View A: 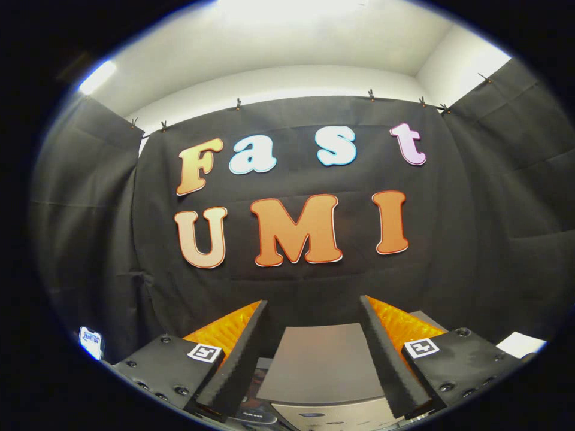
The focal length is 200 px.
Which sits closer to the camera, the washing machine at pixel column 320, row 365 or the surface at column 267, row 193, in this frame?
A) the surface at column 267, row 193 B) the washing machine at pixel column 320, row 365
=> B)
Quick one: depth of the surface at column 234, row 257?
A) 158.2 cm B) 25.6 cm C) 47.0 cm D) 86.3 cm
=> D)
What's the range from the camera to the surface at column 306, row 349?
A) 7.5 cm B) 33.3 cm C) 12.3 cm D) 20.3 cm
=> B)
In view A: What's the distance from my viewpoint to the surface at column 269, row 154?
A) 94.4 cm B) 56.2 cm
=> A)
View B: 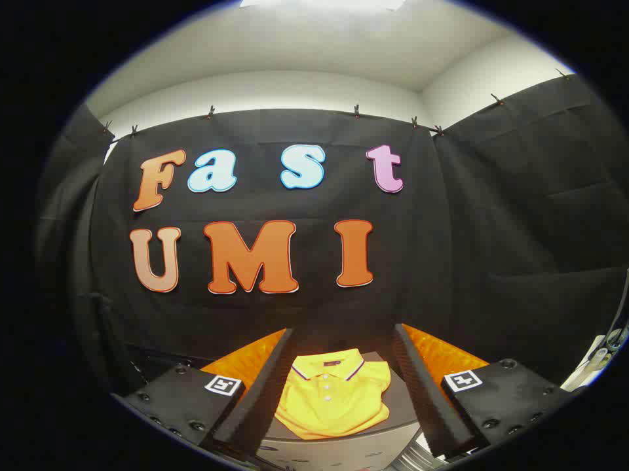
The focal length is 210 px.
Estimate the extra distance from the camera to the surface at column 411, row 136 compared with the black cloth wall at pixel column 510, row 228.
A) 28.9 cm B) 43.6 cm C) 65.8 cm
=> B)
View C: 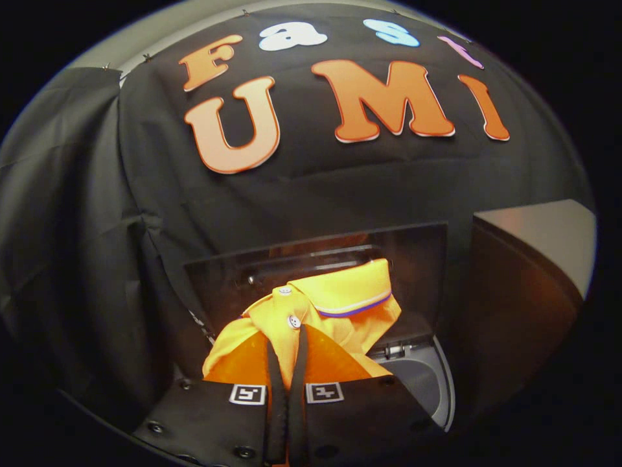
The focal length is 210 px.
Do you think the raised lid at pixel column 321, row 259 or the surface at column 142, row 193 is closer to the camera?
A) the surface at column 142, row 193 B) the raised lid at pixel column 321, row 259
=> B)
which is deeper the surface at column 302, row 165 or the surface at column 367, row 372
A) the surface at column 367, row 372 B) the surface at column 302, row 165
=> B)
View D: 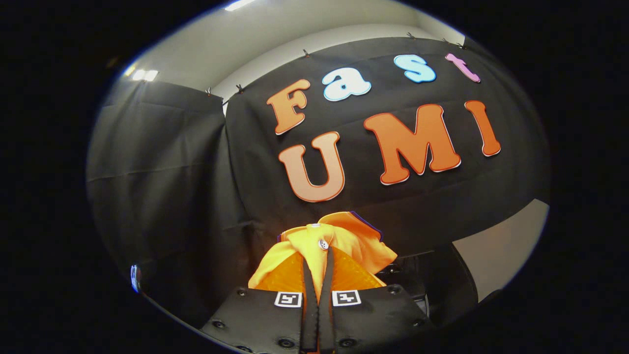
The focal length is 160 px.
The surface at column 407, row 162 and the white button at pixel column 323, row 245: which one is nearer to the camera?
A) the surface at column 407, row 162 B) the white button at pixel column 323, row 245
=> B)
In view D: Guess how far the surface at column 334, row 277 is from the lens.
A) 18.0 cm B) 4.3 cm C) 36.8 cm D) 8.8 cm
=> D)
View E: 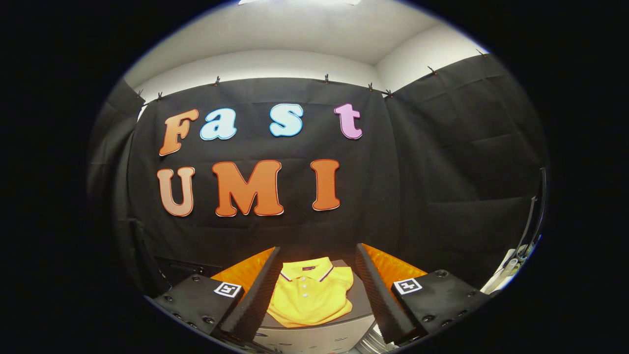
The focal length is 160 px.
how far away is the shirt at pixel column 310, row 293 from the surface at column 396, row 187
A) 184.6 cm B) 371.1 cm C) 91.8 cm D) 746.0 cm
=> C)
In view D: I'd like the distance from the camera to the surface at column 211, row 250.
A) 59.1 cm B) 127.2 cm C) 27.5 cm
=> A)
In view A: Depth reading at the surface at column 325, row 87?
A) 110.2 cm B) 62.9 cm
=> A)
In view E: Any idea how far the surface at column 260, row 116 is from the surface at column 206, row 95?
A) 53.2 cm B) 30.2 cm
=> A)
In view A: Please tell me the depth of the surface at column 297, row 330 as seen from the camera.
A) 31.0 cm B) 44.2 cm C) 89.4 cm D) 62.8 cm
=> B)
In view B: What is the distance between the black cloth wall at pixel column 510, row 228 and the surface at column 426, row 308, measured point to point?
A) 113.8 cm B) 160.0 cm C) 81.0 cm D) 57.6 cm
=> D)
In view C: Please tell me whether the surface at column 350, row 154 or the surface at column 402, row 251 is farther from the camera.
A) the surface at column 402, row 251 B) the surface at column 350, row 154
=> B)
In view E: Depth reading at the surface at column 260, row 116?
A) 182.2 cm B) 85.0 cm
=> B)
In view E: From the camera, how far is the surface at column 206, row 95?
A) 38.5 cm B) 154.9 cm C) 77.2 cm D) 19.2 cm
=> C)
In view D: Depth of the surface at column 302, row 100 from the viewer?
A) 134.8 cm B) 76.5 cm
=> B)
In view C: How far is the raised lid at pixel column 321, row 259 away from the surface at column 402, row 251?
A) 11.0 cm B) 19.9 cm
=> A)
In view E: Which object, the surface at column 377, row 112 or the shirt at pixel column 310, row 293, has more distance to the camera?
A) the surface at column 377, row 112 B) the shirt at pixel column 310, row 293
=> A)
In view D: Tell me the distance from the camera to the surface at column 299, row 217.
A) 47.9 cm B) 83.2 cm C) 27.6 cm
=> B)
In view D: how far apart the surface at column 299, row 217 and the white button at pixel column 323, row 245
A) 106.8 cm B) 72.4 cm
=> B)
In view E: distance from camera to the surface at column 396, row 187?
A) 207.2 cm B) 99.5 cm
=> B)
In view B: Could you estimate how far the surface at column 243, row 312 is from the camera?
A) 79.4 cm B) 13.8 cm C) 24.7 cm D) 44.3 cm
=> A)
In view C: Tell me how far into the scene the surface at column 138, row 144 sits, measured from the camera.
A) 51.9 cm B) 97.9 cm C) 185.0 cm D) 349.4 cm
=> A)
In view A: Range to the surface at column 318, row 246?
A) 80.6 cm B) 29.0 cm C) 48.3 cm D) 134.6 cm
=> A)
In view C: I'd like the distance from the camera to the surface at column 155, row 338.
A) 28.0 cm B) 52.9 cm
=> B)
